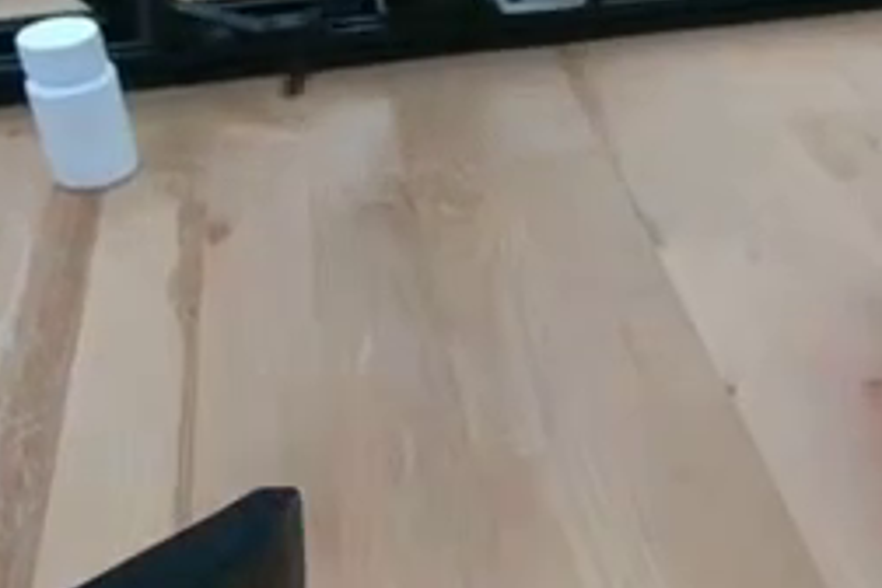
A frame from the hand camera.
Planning a pinch grasp: is the bottle near (x=75, y=92) narrower than the 0.7 in finger gap? Answer yes or no.
Answer: no
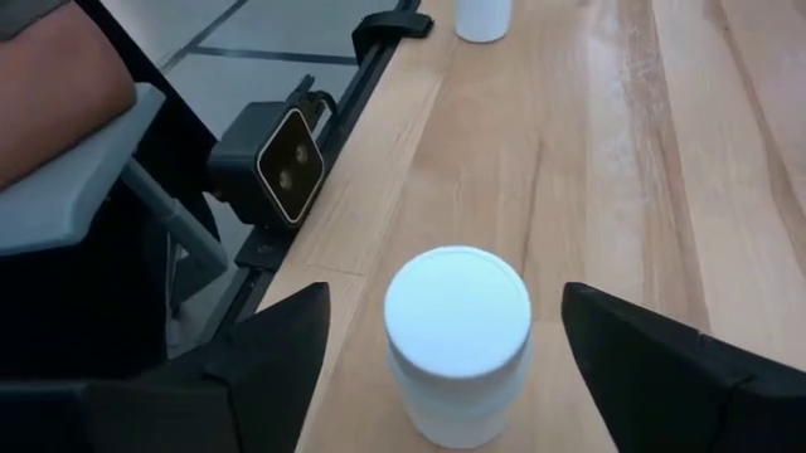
Planning a pinch grasp: is the white cap near (x=457, y=310) narrower than the 0.88 in finger gap? Answer yes or no.
Answer: no
